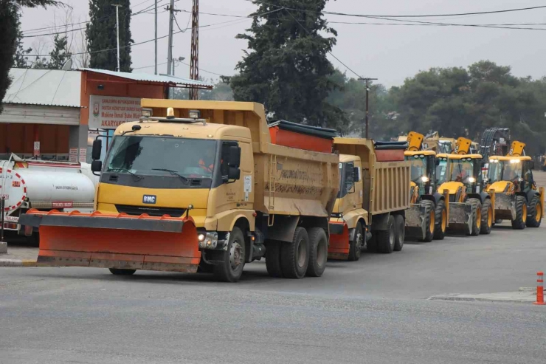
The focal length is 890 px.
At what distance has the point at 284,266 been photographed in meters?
17.0

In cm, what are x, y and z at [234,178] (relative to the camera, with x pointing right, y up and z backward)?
(-63, 6, -1449)

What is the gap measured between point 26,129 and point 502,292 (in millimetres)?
23590

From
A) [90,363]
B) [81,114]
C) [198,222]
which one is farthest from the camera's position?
[81,114]

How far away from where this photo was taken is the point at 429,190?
29.9 m

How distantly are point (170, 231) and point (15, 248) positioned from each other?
31.2 feet

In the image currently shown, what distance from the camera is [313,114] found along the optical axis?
5684cm

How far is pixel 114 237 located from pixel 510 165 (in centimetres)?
2532

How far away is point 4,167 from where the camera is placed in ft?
70.2

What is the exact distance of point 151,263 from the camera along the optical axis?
14062 mm

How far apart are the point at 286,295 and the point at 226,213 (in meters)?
2.18

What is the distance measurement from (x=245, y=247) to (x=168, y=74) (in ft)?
97.7

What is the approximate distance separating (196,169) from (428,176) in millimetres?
16835

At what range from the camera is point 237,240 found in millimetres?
14961

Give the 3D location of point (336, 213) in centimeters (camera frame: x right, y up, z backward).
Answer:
(146, -72, -2072)

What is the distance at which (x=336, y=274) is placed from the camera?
1891 cm

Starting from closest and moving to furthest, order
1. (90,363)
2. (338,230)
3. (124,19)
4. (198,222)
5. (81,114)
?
(90,363)
(198,222)
(338,230)
(81,114)
(124,19)

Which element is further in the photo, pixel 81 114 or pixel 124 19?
pixel 124 19

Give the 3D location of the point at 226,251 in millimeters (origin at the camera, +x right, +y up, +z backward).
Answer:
(-758, -1122, -14453)

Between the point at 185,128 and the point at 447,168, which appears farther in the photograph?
the point at 447,168

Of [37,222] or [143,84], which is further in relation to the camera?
[143,84]

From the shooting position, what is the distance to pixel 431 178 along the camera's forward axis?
29.9m

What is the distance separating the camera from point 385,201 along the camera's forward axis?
78.7 feet
